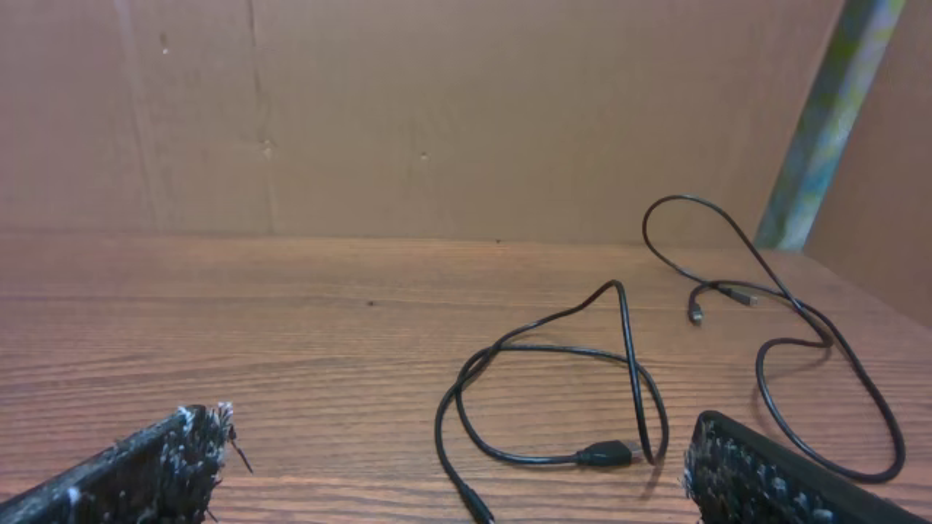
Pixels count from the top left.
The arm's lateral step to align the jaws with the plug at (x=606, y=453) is 0.095 metres right.
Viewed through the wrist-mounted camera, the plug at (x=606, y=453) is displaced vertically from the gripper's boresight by 0.174 metres down.
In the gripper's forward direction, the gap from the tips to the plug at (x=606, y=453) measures 0.158 metres.
